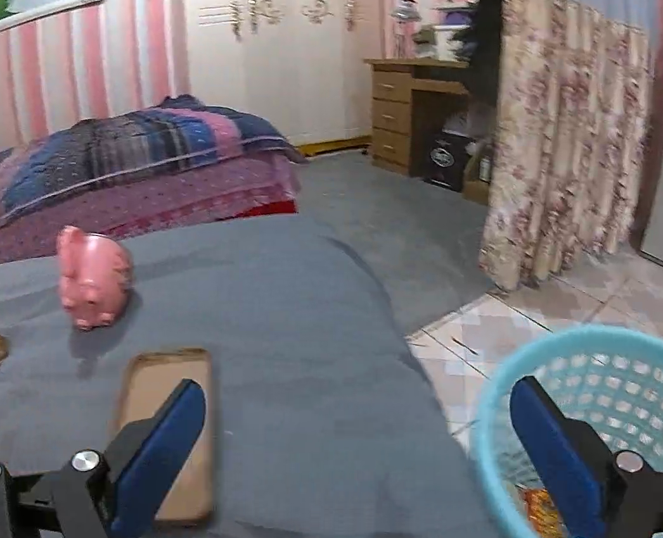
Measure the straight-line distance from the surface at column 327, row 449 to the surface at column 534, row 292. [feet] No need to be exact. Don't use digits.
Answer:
four feet
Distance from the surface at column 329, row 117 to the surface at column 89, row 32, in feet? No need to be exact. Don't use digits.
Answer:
seven feet
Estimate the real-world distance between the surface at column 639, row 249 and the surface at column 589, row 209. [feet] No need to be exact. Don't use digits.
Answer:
two feet
